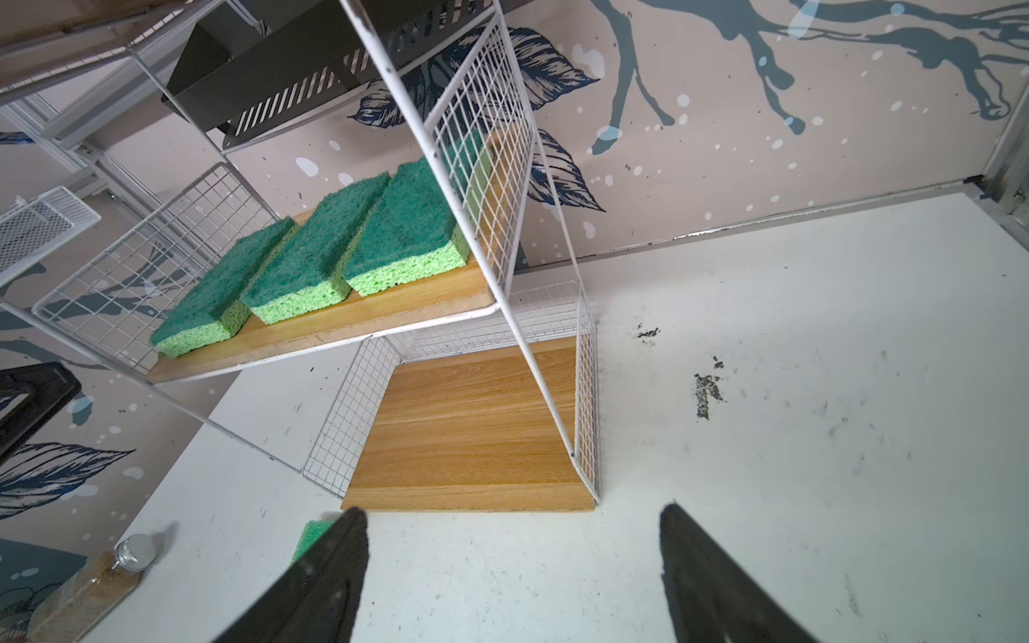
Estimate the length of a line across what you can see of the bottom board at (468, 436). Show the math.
Physical size ≈ 18.6 cm
Opposite edges: (468, 354), (468, 510)
Size in the image = 510 - 354 = 156 px
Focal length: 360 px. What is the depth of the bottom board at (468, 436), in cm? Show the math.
Depth = focal length × physical size / size in the image = 360 × 18.6 / 156 = 42.9 cm
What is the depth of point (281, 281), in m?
0.22
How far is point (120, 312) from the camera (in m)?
0.63
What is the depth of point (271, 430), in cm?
57.4
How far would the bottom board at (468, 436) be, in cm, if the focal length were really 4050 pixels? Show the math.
Depth = focal length × physical size / size in the image = 4050 × 18.6 / 156 = 482.9 cm
